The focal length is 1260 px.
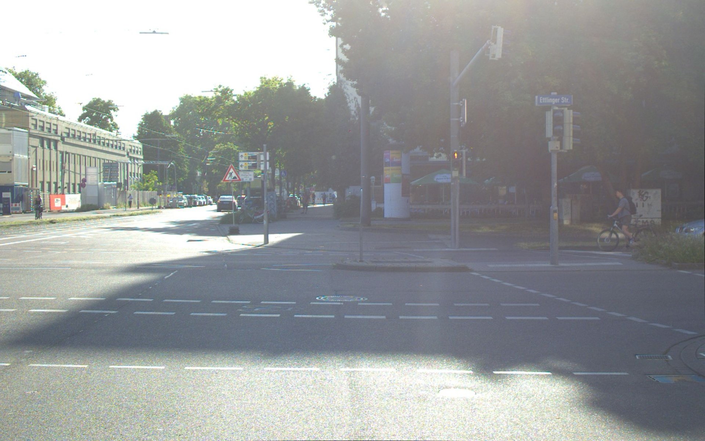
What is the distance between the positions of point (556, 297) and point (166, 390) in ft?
33.6

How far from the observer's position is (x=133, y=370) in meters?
11.3

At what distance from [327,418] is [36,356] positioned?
13.6ft

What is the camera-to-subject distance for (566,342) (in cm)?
1414

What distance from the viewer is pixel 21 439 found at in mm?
8086

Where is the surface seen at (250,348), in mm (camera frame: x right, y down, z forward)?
(-1033, 1365, 13023)

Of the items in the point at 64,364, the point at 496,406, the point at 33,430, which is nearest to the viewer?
the point at 33,430

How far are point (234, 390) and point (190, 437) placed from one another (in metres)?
2.20

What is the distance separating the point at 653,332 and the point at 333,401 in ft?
21.2

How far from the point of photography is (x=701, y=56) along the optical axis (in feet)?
139

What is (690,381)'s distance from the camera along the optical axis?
11.2m

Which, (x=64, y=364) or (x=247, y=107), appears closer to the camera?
(x=64, y=364)

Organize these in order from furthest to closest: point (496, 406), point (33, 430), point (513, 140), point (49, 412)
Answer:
point (513, 140), point (496, 406), point (49, 412), point (33, 430)

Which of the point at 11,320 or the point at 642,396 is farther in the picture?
the point at 11,320

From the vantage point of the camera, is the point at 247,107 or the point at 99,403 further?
the point at 247,107

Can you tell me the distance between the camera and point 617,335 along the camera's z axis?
14.7 meters

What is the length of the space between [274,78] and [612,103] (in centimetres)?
3856

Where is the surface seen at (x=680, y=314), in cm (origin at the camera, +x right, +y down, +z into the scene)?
(446, 132, 1697)

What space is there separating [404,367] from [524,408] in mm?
2385

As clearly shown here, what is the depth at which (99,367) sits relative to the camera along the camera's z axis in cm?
1138

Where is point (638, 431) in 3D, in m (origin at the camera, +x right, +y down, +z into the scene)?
(2.02, 1.50, 8.81)

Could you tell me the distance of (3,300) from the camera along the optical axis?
18.0 meters

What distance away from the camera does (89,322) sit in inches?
597
